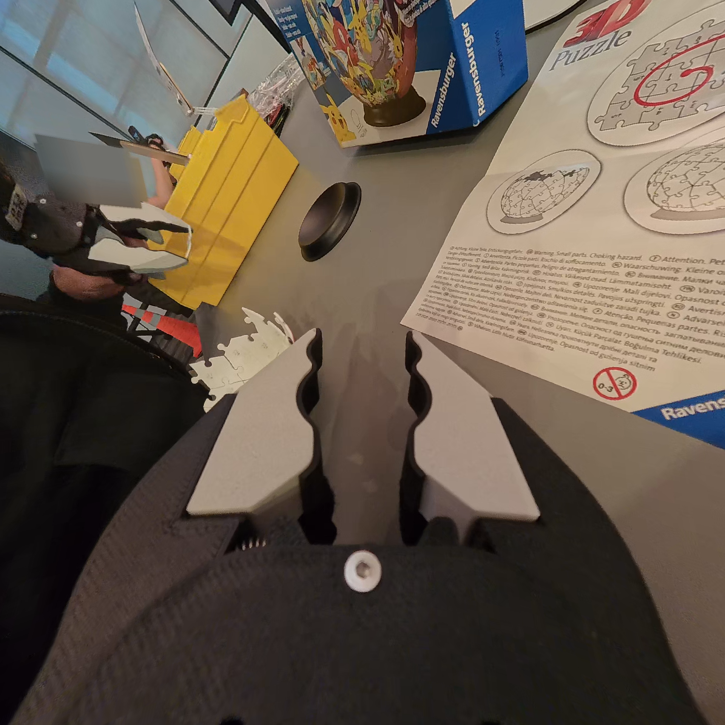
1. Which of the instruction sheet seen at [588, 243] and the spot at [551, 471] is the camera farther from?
The instruction sheet seen at [588, 243] lies farther out.
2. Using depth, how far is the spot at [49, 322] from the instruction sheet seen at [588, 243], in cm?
Somewhere around 46.1 cm.
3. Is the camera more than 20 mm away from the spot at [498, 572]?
yes
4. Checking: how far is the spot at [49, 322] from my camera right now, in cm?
Looks like 31.6 cm.
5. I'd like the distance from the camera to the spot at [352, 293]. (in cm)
24.3 cm.
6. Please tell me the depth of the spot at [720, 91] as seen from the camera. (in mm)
About 116 mm.
